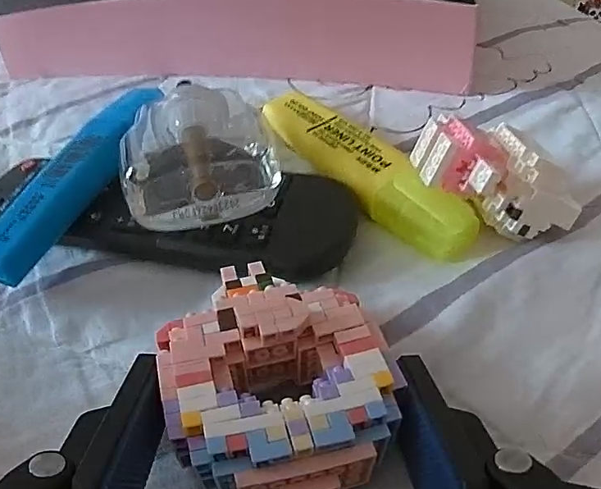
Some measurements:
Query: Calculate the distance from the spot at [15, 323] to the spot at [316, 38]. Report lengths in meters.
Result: 0.177m
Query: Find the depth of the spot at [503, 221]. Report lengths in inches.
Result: 5.9in
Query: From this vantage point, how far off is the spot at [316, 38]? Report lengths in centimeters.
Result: 22.4cm
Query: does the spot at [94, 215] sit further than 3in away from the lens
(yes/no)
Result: Yes
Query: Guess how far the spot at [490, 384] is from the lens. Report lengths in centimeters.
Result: 11.9cm
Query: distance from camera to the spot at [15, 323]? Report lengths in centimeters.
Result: 13.9cm
